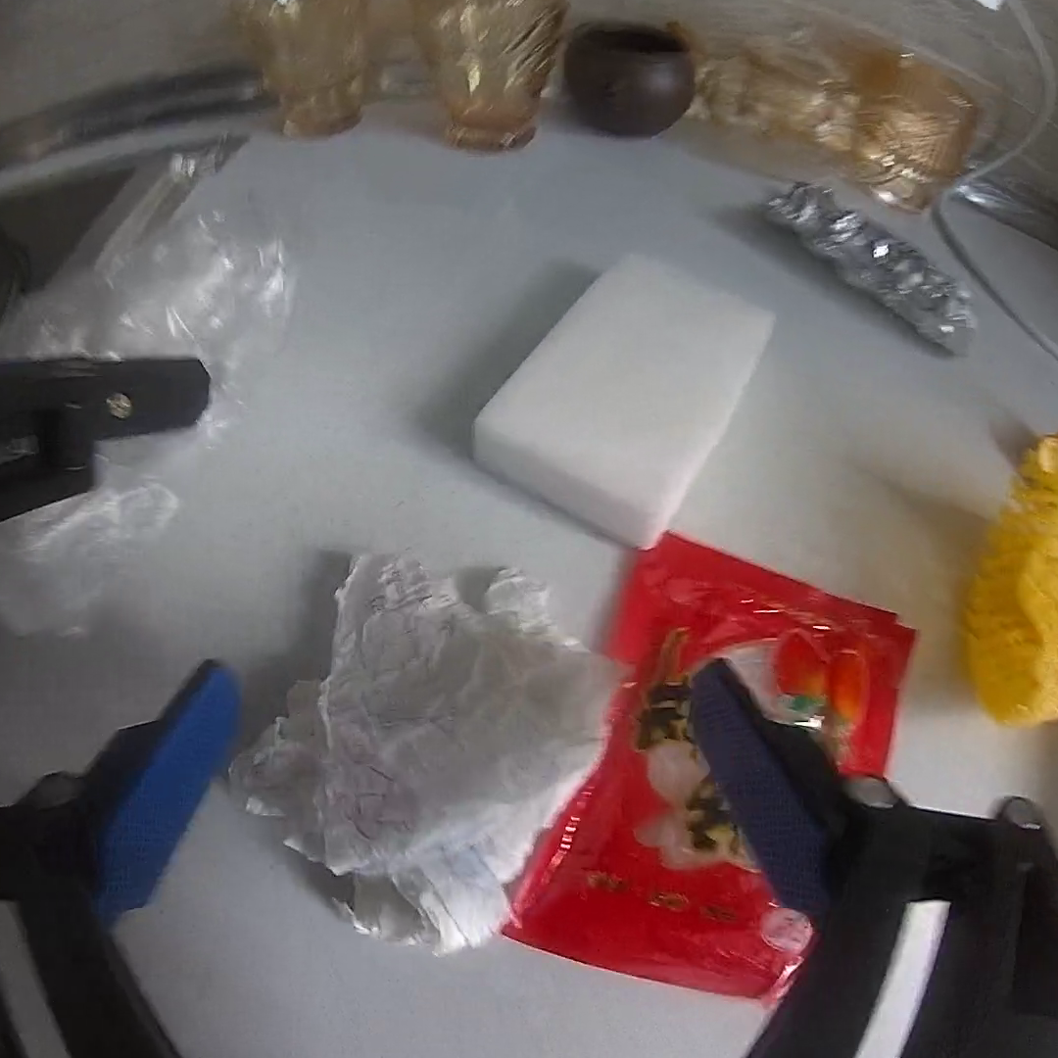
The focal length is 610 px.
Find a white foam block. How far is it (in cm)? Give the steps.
Pixel: (631, 398)
Edges: (539, 343), (720, 442)
Size in pixels = √((720 - 539)² + (442 - 343)²) = 206 px
True size ≈ 6.1 cm
Depth = focal length × true size / size in pixels = 610 × 6.1 / 206 = 18.1 cm
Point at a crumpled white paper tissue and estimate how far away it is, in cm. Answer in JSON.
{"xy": [425, 731], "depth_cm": 11.8}
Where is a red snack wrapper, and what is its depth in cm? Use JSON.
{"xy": [661, 825], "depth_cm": 12.5}
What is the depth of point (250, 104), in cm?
30.9
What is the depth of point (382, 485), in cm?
18.0
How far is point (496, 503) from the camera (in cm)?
17.6
